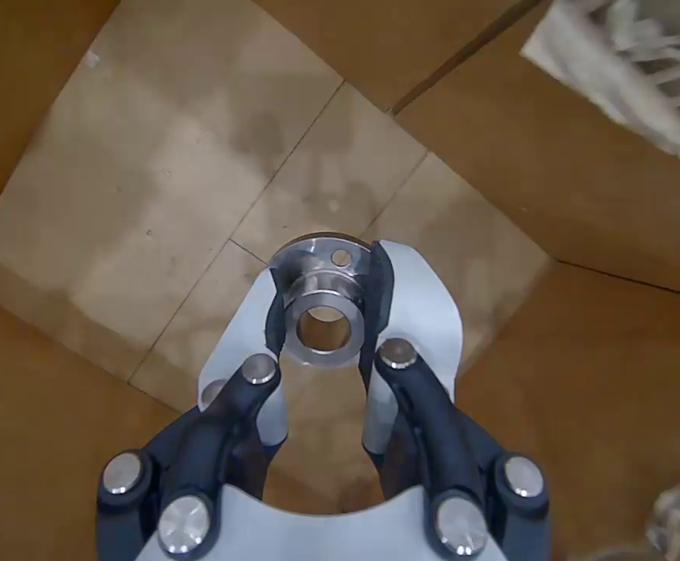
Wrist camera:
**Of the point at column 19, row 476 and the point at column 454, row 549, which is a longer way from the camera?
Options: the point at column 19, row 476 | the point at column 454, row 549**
the point at column 19, row 476

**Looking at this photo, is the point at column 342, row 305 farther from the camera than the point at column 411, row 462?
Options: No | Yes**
Yes

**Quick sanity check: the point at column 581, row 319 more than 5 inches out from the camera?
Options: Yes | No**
Yes

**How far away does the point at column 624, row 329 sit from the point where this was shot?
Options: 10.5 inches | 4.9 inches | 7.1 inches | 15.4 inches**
7.1 inches

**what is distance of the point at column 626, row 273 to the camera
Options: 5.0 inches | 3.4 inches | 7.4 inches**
7.4 inches

